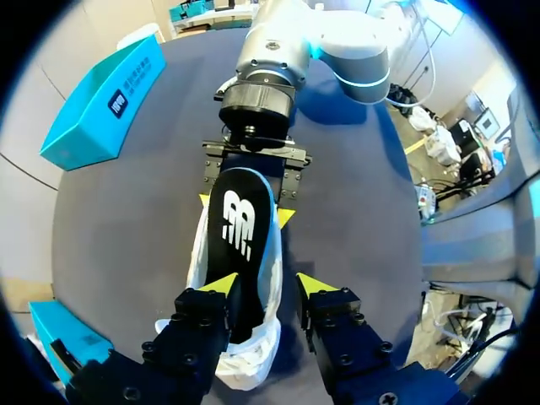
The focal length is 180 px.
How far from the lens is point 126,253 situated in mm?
231

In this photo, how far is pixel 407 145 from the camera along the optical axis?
4.248 feet

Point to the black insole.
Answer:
[240, 245]

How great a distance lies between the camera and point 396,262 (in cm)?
24.7

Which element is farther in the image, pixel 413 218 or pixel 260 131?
pixel 413 218

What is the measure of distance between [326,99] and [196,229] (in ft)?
1.227

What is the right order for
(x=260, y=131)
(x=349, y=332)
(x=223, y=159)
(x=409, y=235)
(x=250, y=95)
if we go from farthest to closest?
(x=409, y=235)
(x=223, y=159)
(x=260, y=131)
(x=250, y=95)
(x=349, y=332)

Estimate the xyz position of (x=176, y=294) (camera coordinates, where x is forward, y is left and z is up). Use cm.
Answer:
(22.3, 14.0, -13.3)

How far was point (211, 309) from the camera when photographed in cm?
7.3

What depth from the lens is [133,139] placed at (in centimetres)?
28.8

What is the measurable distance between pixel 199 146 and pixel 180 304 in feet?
0.900

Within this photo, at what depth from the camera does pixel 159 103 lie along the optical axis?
315 mm

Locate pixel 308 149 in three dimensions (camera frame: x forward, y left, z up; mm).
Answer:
(293, -69, 99)

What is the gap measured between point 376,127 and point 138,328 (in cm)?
63.3

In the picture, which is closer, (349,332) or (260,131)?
(349,332)

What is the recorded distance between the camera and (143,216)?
0.820ft

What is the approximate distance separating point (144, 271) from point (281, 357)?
25.8cm

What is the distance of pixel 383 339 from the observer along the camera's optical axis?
20.8cm
